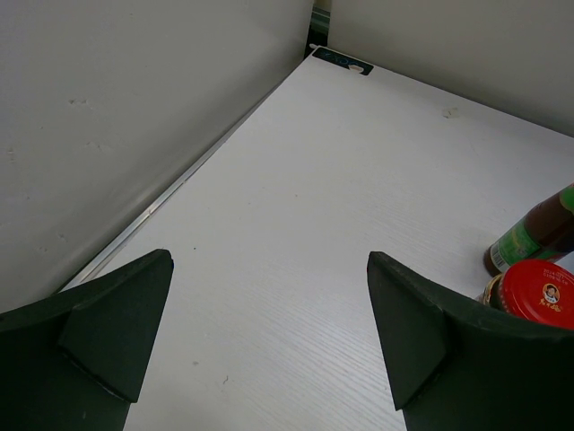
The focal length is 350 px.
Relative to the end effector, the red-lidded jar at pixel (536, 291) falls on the right.
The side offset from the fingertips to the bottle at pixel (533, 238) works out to 26 centimeters to the right.
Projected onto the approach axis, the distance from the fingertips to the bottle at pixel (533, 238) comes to 12 centimeters.
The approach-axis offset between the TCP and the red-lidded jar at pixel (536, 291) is 4 centimeters.
